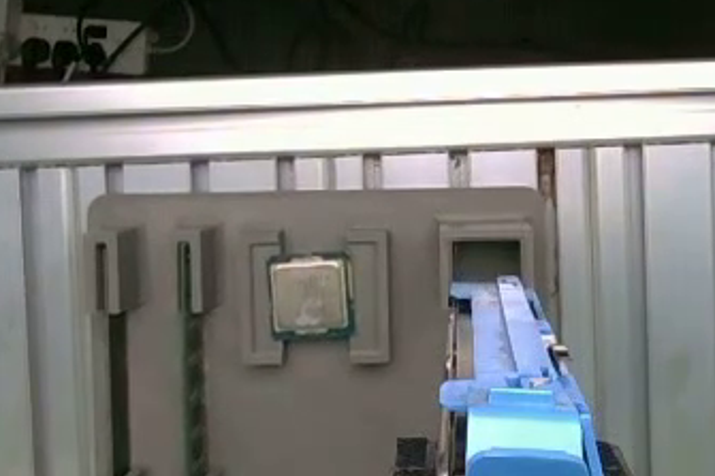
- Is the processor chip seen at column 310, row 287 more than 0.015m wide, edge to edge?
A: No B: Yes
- B: Yes
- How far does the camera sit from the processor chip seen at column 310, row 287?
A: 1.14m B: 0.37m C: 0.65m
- B: 0.37m
